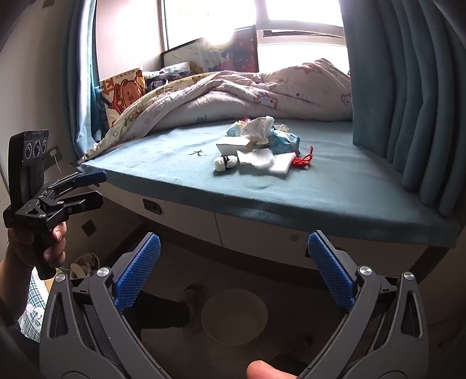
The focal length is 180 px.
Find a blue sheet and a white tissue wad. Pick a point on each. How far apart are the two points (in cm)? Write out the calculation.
Blue sheet: pixel (351, 194), depth ≈ 24.9 cm
White tissue wad: pixel (261, 158), depth ≈ 34.6 cm
Offset in the image plane ≈ 15.4 cm
Depth offset = 34.6 − 24.9 = 9.7 cm
Straight-line distance = √(offset in the image plane² + depth offset²) = √(15.4² + 9.7²) = 18.2 cm
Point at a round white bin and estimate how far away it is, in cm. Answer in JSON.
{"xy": [235, 315], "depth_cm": 53.5}
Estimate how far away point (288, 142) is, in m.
0.37
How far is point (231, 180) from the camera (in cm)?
32.8
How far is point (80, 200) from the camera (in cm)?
12.9
